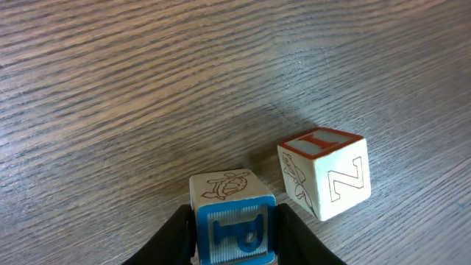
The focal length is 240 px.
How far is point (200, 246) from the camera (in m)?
0.08
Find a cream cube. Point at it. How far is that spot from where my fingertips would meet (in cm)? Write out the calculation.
Where the fingertips would meet: at (233, 217), depth ≈ 9.5 cm
Cream cube: at (322, 154), depth ≈ 9.9 cm
Ahead = object depth - fingertip depth = 9.9 - 9.5 = 0.4 cm
Right of the fingertips ≈ 3.7 cm
Down from the fingertips ≈ -2.5 cm
Total distance = √(ahead² + right² + down²) = √(0.4² + 3.7² + (-2.5)²) = 4.5 cm
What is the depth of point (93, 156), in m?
0.10
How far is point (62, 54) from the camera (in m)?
0.09
